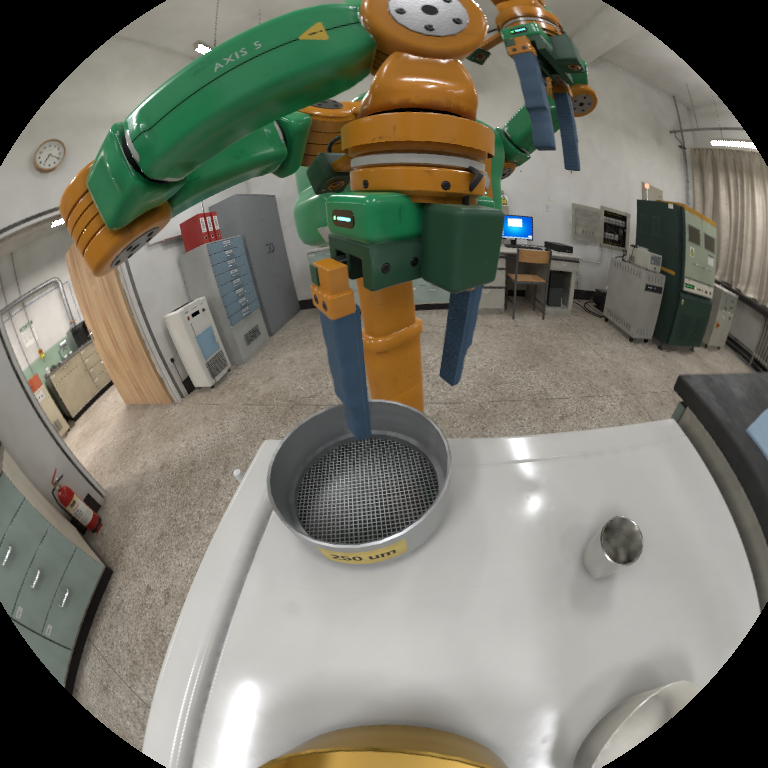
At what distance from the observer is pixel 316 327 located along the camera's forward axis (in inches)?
120.26

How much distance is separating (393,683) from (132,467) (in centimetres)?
242.8

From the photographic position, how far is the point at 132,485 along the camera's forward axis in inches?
47.97

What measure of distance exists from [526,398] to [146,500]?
2597 mm

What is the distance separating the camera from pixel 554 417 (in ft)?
4.480

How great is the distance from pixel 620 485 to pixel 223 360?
2.843m

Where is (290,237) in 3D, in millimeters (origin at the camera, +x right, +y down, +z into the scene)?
(-1311, -2054, 3182)

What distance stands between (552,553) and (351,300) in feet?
0.744

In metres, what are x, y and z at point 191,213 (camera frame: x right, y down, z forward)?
(-2.062, -1.826, 1.900)

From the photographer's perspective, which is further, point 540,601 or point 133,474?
point 133,474

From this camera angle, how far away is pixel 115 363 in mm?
1861

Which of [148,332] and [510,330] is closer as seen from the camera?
[148,332]

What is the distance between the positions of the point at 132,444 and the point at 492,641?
2814mm

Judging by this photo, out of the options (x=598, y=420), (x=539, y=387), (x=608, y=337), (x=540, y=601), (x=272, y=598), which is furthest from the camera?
(x=608, y=337)

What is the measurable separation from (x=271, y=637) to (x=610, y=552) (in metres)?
0.271

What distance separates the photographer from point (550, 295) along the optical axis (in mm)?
2558

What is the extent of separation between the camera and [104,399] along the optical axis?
8.278ft

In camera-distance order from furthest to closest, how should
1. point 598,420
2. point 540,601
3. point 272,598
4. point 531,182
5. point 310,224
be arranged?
point 531,182, point 598,420, point 310,224, point 272,598, point 540,601

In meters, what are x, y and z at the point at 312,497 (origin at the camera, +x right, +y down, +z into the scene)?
(-0.067, 0.106, 0.227)

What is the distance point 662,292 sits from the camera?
151.3 cm

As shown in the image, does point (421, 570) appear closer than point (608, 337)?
Yes

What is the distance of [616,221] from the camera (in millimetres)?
2265

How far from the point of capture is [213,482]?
126.8cm
